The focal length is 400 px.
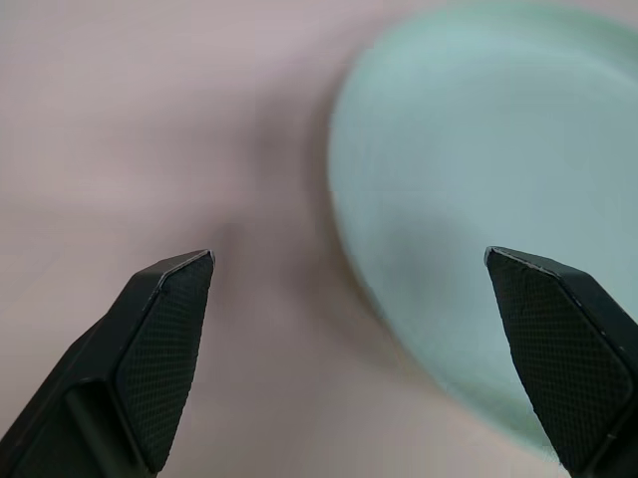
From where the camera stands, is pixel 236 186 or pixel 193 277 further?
pixel 236 186

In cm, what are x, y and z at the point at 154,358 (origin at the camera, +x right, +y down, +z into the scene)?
(-2.8, 2.1, 6.8)

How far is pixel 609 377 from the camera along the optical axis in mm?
60

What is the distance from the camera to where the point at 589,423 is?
64 mm

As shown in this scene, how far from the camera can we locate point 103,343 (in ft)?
0.203

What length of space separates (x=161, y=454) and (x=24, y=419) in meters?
0.025

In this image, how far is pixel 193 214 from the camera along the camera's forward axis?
133mm

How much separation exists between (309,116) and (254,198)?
0.042 meters

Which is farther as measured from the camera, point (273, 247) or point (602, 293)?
point (273, 247)

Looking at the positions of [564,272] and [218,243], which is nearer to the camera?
[564,272]

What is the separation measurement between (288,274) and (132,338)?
6.8 cm

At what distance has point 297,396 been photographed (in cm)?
10.3

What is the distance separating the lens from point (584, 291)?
7.0 centimetres

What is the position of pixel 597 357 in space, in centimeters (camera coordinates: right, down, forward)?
(4.6, 1.9, 6.3)

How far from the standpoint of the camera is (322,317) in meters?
0.121

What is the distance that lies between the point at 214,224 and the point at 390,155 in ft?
0.228

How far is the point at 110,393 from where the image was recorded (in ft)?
0.188

